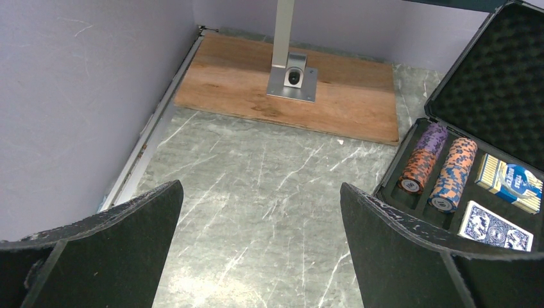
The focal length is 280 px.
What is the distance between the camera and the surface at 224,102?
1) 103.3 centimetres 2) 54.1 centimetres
2
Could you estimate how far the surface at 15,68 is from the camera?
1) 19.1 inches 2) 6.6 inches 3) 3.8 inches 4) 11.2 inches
4
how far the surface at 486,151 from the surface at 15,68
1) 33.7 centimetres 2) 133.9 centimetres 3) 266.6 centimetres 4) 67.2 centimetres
4
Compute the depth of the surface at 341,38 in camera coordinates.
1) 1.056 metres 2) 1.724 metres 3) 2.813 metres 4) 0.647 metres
4
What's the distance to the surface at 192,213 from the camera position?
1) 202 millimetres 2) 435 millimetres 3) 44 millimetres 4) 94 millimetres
2
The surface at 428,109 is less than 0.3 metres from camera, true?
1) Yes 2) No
2
